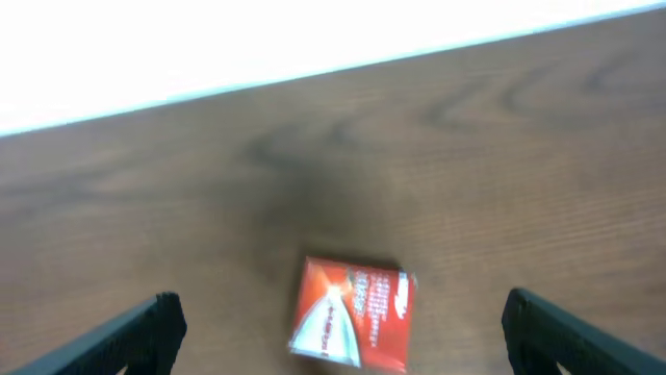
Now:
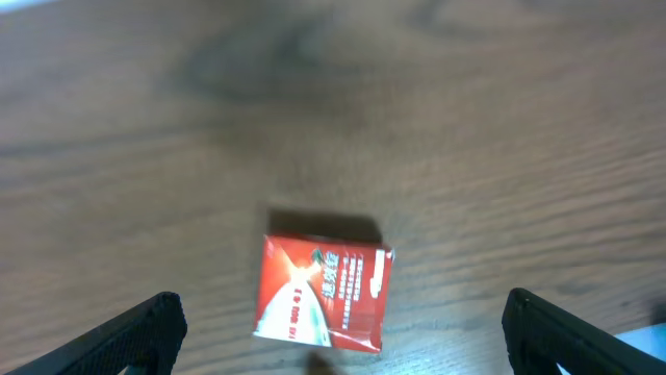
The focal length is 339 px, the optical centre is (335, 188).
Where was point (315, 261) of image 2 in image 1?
[348, 278]
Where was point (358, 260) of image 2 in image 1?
[384, 279]
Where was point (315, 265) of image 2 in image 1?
[347, 281]
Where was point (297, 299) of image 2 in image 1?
[330, 315]
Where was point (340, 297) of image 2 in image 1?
[369, 314]
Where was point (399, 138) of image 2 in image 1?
[415, 196]
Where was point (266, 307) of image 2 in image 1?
[302, 322]
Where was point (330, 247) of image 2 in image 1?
[360, 267]
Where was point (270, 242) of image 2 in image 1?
[310, 262]
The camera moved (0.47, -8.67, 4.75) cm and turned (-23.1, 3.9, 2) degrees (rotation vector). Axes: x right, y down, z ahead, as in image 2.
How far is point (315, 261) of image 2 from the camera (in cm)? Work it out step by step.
Same point in image 1: (348, 278)
Lens distortion: small
Without the rotation = (348, 278) rotated by (23.1, -3.9, -2) degrees = (325, 139)
Shift in y = 139 - 261 = -122 px
Pixels from centre = 139 - 188 = -49 px
Depth = (focal length · move down - pixels from centre · move ahead) / shift = (339 · (-8.67) - (-49) · 4.75) / (-122) = (-2939.13 - (-232.75)) / (-122) = -2706.38 / (-122) = 22.2 cm
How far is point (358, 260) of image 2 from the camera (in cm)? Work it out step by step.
Same point in image 1: (384, 279)
Lens distortion: small
Without the rotation = (384, 279) rotated by (23.1, -3.9, -2) degrees = (360, 138)
Shift in y = 138 - 260 = -122 px
Pixels from centre = 138 - 188 = -50 px
Depth = (focal length · move down - pixels from centre · move ahead) / shift = (339 · (-8.67) - (-50) · 4.75) / (-122) = (-2939.13 - (-237.5)) / (-122) = -2701.63 / (-122) = 22.1 cm
